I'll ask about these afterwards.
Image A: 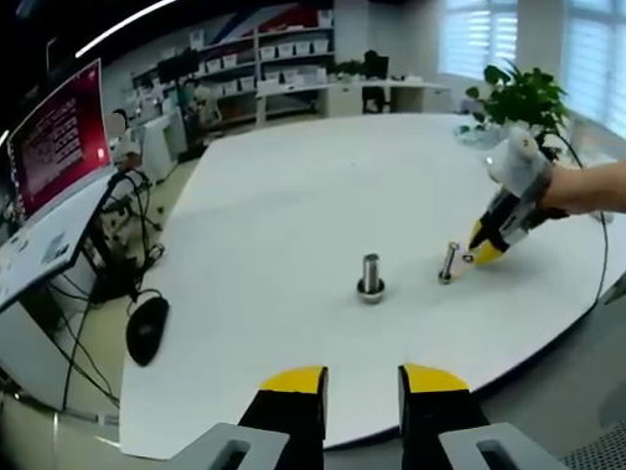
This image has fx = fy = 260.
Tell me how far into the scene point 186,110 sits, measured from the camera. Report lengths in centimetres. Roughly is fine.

Its depth is about 363 centimetres.

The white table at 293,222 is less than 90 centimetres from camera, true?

Yes

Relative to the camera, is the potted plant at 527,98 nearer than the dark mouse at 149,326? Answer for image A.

No

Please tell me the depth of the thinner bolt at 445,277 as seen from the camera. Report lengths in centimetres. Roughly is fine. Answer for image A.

Roughly 33 centimetres.

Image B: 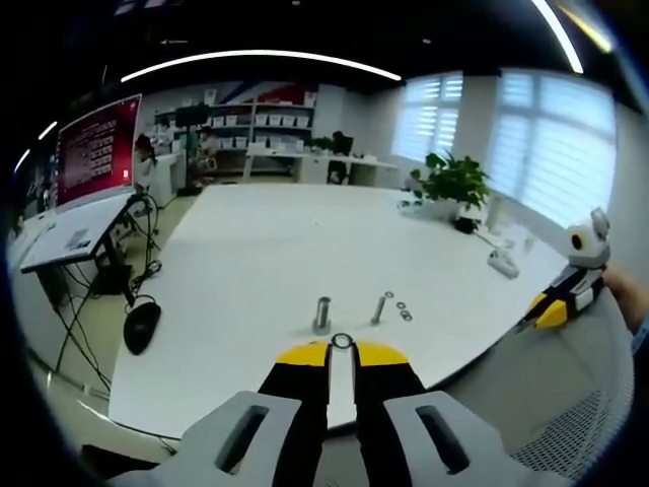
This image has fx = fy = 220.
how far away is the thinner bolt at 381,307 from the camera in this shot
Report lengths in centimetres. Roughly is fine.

About 36 centimetres.

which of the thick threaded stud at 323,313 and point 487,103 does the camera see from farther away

point 487,103

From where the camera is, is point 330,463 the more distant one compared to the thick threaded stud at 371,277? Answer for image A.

No

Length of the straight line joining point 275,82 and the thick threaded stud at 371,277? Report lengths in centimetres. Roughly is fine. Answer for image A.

I'd say 322 centimetres.

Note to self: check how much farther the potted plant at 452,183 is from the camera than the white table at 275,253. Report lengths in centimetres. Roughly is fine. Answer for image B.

Looks like 36 centimetres.

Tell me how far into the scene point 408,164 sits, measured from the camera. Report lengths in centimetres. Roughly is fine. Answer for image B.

Approximately 371 centimetres.

